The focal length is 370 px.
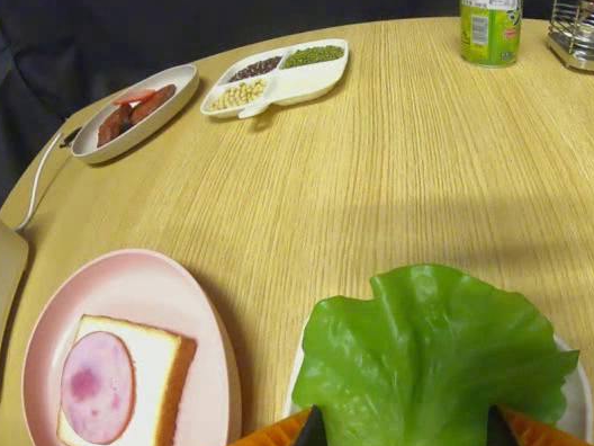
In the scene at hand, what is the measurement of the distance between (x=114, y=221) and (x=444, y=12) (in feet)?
1.94

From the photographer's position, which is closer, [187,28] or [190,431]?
[190,431]

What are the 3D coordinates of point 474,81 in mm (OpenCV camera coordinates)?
(154, -159, 298)

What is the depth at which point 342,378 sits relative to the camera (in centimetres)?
13.6

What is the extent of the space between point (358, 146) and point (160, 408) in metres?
0.24

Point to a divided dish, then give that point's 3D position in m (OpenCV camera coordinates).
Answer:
[321, 76], at (0.014, -0.172, 0.353)

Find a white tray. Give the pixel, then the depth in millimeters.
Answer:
(575,407), 100 millimeters

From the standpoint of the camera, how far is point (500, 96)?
0.896 feet

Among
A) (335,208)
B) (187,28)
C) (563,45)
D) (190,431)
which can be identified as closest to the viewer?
(190,431)

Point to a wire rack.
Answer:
[592, 30]

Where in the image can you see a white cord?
(34,194)

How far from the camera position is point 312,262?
219 millimetres

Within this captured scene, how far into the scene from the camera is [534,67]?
0.958ft

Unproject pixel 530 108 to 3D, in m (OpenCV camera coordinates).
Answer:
(0.184, -0.118, 0.252)

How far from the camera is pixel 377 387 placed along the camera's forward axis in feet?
0.42

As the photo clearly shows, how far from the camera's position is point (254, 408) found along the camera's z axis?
17.0cm

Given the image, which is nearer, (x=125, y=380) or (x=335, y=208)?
(x=125, y=380)

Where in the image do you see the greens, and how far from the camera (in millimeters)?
[428, 386], 119 millimeters

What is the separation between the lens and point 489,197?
20.6 cm

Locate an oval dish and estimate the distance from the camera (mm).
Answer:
(185,87), 423 mm

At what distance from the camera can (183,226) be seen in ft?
0.93

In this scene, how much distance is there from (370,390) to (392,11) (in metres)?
0.65

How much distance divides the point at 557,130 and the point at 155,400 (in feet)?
1.12
